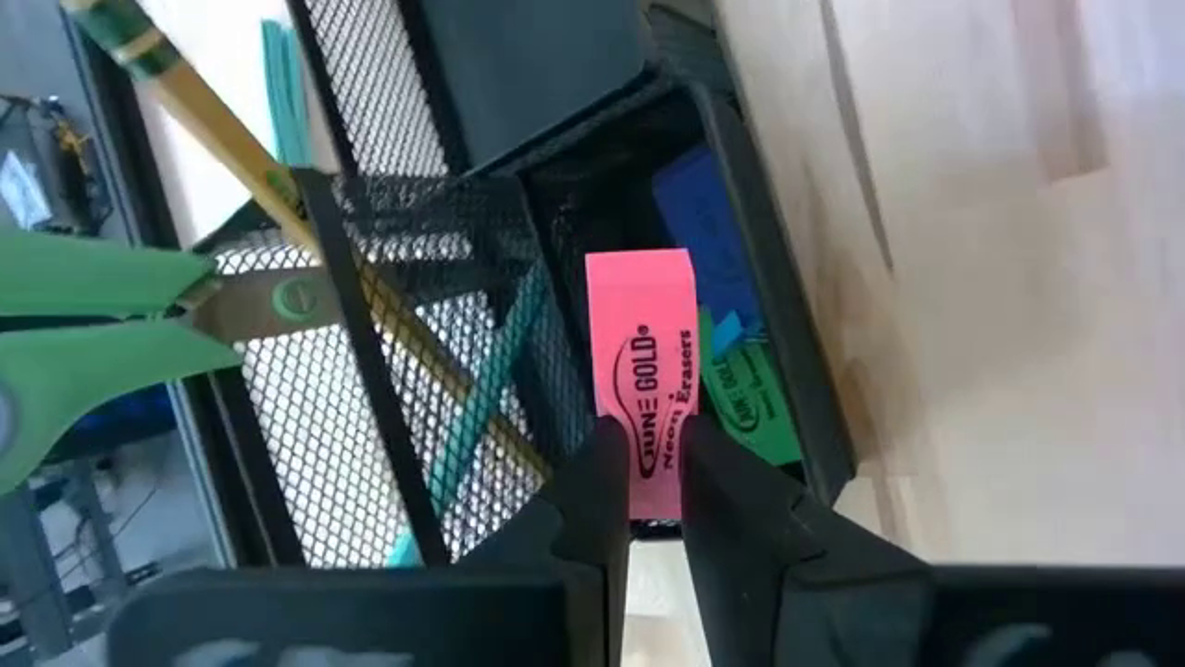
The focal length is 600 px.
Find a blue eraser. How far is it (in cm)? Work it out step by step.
Location: (689, 184)
Opposite edges: (678, 159), (733, 312)
Size in pixels = sqrt((733 - 678)^2 + (312 - 159)^2) = 163 px
Actual size ≈ 4.5 cm
Distance = focal length * actual size / size in pixels = 600 * 4.5 / 163 = 16.6 cm
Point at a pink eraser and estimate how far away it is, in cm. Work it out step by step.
Location: (643, 323)
Opposite edges: (638, 252), (657, 517)
Size in pixels = sqrt((657 - 638)^2 + (517 - 252)^2) = 266 px
Actual size ≈ 4.8 cm
Distance = focal length * actual size / size in pixels = 600 * 4.8 / 266 = 10.8 cm
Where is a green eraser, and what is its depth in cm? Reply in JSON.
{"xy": [737, 373], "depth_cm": 16.8}
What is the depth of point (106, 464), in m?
2.76
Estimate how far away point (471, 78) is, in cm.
21.4
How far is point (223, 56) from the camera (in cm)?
29.6
